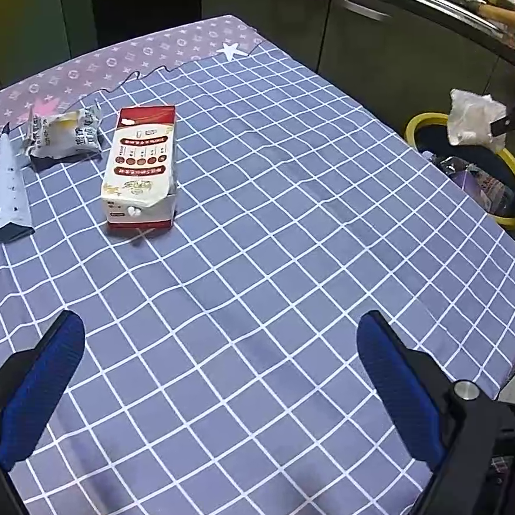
Work out how far the red-and-white carton located at x=141, y=172 is from the camera's viewpoint.
26.7 cm from the camera.
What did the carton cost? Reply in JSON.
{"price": null, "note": "can't tell from the photo"}
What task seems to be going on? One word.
Cleaning
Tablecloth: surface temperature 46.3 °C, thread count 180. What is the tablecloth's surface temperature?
The tablecloth's surface temperature is 46.3 °C.
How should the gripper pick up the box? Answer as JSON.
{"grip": "close on two opposite sides", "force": "gentle, to avoid crushing it", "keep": "level while lifting"}
The red-and-white carton located at x=141, y=172 — how wide is it in reality?
I'd estimate 5.3 cm.
